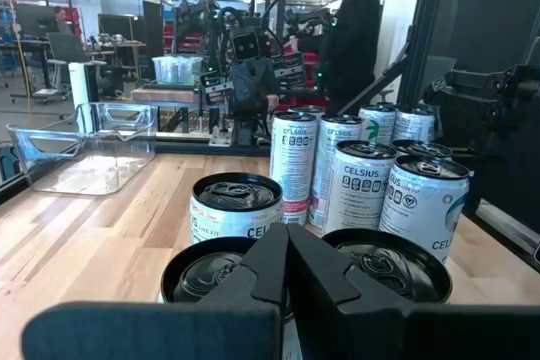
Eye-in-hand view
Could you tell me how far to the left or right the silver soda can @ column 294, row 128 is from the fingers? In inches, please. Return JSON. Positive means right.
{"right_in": 1.2}
